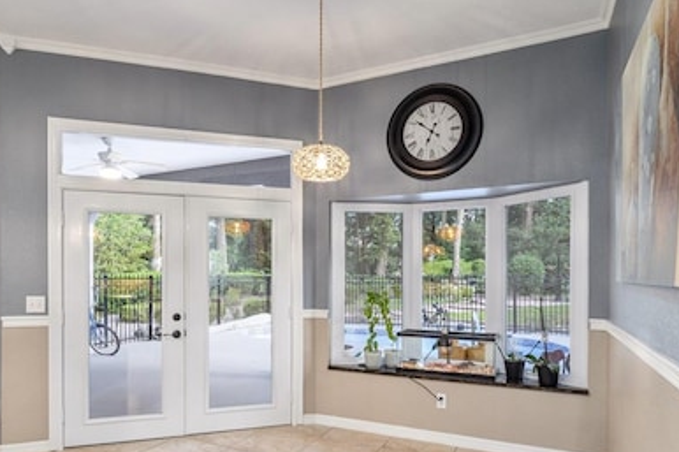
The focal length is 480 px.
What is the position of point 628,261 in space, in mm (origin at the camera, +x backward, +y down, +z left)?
(-2210, 171, -1301)

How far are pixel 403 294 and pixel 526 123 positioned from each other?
1637 mm

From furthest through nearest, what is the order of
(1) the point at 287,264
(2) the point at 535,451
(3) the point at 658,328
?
(1) the point at 287,264 → (2) the point at 535,451 → (3) the point at 658,328

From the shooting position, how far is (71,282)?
11.6 ft

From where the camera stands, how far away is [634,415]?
2.30 m

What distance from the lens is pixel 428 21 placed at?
11.3 ft

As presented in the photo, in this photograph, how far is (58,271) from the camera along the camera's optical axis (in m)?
3.51

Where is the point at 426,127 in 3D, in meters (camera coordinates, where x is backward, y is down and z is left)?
(-3.95, -0.76, -0.68)

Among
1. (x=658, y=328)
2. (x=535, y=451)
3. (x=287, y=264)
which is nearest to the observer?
(x=658, y=328)

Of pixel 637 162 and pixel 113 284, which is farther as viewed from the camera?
pixel 113 284

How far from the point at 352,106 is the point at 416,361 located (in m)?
2.25

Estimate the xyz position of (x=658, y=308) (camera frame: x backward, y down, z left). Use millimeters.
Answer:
(-1917, 336, -1258)

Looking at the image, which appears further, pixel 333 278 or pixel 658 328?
pixel 333 278

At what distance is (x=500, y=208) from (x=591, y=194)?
0.70 meters

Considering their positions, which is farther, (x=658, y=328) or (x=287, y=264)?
(x=287, y=264)

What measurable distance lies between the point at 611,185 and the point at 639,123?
50.7 inches

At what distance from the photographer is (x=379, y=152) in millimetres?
4080

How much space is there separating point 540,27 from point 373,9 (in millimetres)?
1186

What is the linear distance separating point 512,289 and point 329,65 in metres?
2.33

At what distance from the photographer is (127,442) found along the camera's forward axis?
11.5 feet

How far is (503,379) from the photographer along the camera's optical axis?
3.64m

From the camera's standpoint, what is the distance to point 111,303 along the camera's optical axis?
366 cm

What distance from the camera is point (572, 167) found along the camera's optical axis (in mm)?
3443
